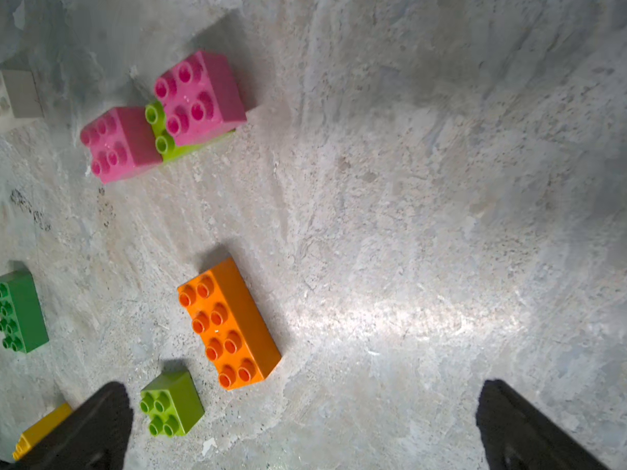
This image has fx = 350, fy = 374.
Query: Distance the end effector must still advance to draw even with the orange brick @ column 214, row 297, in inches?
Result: 3.5
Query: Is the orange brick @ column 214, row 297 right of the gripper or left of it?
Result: left
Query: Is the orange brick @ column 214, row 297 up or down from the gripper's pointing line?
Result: down
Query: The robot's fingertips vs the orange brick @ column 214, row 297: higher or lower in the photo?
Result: lower
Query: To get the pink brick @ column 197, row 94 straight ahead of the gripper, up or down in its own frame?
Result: up
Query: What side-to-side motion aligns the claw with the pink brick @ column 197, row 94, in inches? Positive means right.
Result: -1.9
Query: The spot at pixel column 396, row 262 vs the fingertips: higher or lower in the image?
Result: higher
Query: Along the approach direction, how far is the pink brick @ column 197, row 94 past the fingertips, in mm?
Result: 101
